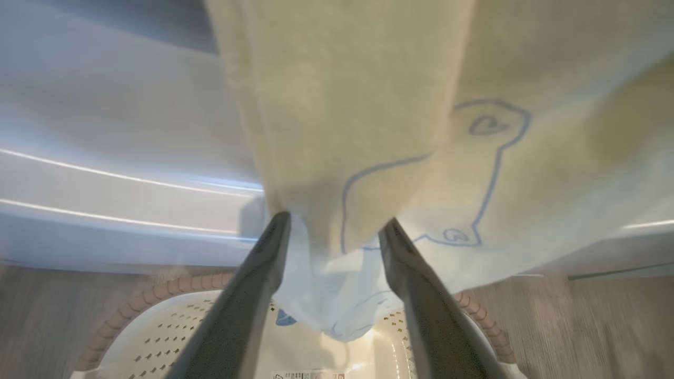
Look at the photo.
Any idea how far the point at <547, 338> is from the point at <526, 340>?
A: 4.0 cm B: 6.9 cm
A
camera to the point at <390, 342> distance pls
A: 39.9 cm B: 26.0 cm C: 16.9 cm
B
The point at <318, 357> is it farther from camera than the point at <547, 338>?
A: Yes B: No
B
